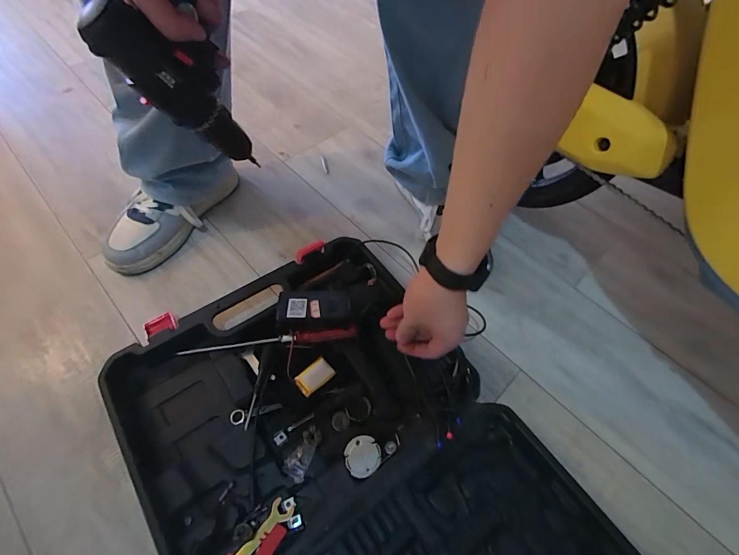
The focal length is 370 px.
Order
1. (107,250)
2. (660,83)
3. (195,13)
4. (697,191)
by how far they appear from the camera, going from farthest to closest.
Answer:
(107,250)
(660,83)
(697,191)
(195,13)

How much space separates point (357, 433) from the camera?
1.596 feet

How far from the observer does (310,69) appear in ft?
3.303

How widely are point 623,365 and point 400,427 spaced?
37.4 cm

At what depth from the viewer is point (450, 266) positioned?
1.099 ft

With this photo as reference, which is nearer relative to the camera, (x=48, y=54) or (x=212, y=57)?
(x=212, y=57)

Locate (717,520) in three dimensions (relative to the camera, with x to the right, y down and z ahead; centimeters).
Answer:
(44.6, 31.1, 47.0)

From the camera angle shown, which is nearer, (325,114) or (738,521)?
(738,521)

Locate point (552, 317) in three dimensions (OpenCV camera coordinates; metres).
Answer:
(0.311, 0.067, 0.624)

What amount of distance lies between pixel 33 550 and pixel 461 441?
50.8cm

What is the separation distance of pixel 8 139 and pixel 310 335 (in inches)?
32.36

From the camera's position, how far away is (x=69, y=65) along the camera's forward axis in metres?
0.897

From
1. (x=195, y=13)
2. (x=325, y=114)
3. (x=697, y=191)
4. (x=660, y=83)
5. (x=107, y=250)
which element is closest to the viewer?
(x=195, y=13)

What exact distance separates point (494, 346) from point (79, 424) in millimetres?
597

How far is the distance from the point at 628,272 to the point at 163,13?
773mm

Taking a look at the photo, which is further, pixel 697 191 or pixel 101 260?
pixel 101 260

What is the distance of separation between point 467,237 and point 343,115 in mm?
686

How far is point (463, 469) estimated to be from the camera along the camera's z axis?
470mm

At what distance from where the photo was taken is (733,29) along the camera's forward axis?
0.359m

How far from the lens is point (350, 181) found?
76.5 cm

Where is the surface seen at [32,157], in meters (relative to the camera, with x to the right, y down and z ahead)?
(-0.696, -0.248, 0.758)

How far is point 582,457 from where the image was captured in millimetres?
499

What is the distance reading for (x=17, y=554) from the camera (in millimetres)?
403
